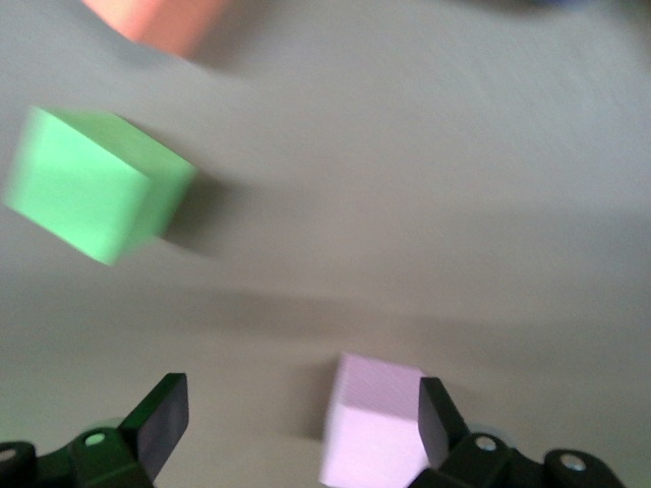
1. Next, the distance between the point at 623,153 and the pale pink cube at pixel 371,417. Round it. Don't use digits.
twenty-two centimetres
2. Next, the distance between the point at 94,95 and the point at 210,348. Round it. Don't use digits.
nineteen centimetres
3. Next, the distance between the point at 197,440 and the point at 635,59. Round it. Don't use digits.
forty centimetres
4. Next, the distance between the point at 252,448 and the point at 520,185. Round it. Don't use digits.
twenty-eight centimetres
5. For the point at 252,448 and the point at 94,95, how much farther from the camera is the first? Round it. Don't use digits.
seven centimetres
6. The pale pink cube at pixel 371,417 or the point at 197,440: which one is farther away from the camera?
the point at 197,440
7. Of the point at 210,348 and the point at 635,59, which is a longer way from the camera?
the point at 210,348
8. What's the depth of the point at 623,153 in this frame? Round it. Don't use digits.
twenty-four centimetres
